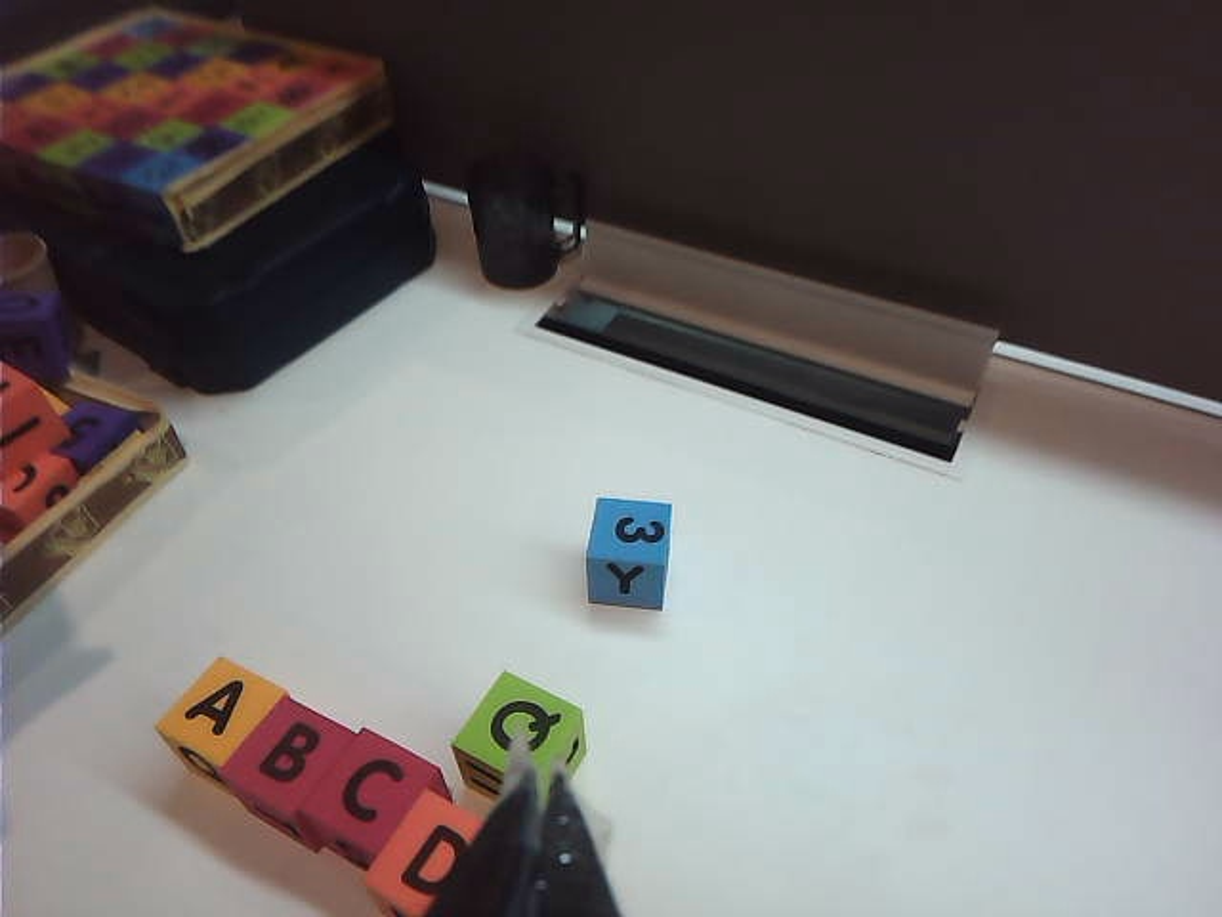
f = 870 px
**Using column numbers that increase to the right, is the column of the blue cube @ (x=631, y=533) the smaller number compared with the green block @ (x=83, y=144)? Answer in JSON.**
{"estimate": "no"}

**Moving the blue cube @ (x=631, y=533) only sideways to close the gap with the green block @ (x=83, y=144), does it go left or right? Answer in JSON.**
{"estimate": "left"}

